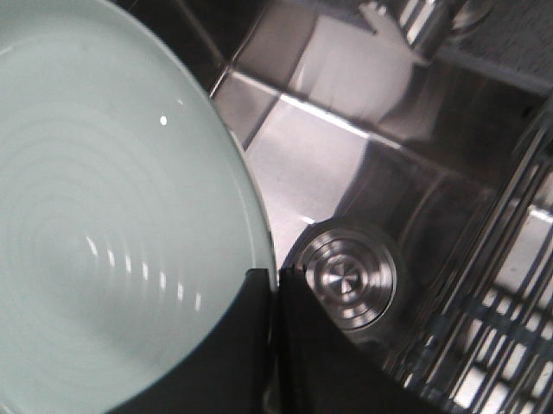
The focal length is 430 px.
[request] Guess how far the spot at 546,31 is from the lens.
[reply] Seen from the camera, the spot at 546,31 lies at a depth of 286 millimeters.
[request] Guess how far the spot at 303,151 is from the lens.
[reply] Seen from the camera, the spot at 303,151 lies at a depth of 540 millimeters.
[request] Guess how far the spot at 378,241 is from the lens.
[reply] Seen from the camera, the spot at 378,241 lies at a depth of 493 millimeters.
[request] Guess how far the spot at 37,294 is from the lens.
[reply] Seen from the camera, the spot at 37,294 lies at a depth of 175 millimeters.
[request] Guess how far the spot at 298,247 is from the lens.
[reply] Seen from the camera, the spot at 298,247 lies at a depth of 518 millimeters.
[request] Guess how far the spot at 443,292 is from the lens.
[reply] Seen from the camera, the spot at 443,292 lies at a depth of 307 millimeters.
[request] From where this photo was taken, how far away is the spot at 460,74?
[reply] The photo places the spot at 460,74 at a depth of 316 millimeters.
